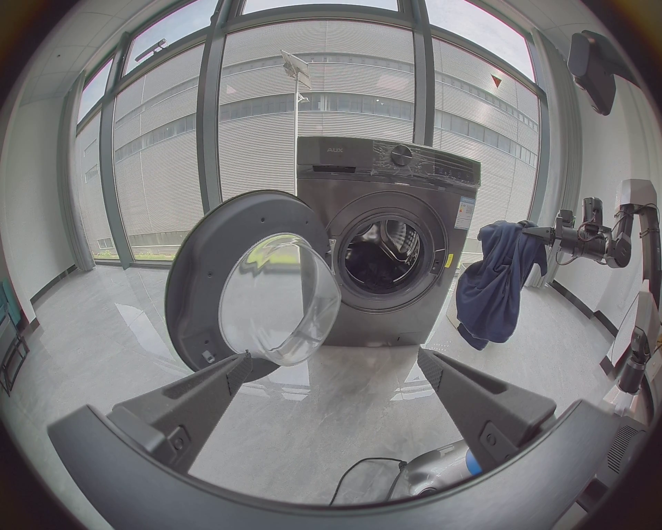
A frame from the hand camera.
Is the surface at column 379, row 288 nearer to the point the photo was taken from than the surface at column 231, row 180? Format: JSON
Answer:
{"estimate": true}
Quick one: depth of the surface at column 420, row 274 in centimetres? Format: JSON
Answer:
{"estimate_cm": 61.4}
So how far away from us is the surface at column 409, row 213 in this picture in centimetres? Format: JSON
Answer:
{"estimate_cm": 51.9}
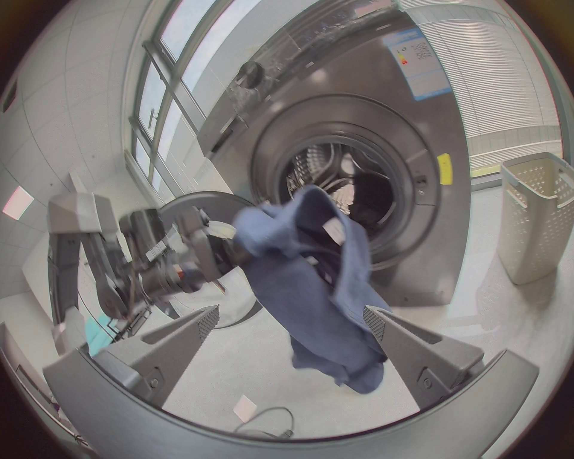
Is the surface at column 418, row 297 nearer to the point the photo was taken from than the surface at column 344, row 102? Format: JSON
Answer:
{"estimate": false}
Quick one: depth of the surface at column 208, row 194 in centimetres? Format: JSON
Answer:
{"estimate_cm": 37.5}
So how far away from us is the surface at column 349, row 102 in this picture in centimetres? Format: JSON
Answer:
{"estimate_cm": 19.9}
